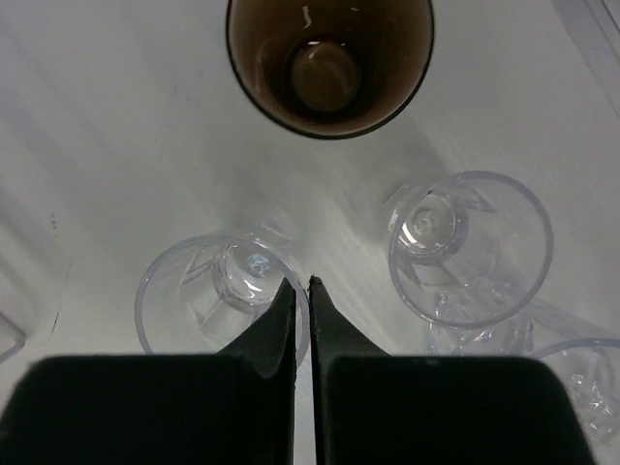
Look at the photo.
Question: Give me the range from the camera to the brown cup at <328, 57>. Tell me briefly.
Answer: Somewhere near 19.1 cm.

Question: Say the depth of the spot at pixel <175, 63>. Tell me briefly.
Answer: 19.9 cm or so.

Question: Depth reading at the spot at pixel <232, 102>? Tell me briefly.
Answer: That's 20.2 cm.

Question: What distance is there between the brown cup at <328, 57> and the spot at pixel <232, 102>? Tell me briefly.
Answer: Just about 5.6 cm.

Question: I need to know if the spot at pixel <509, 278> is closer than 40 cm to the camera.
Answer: yep

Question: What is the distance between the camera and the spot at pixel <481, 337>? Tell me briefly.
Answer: Its depth is about 22.9 cm.

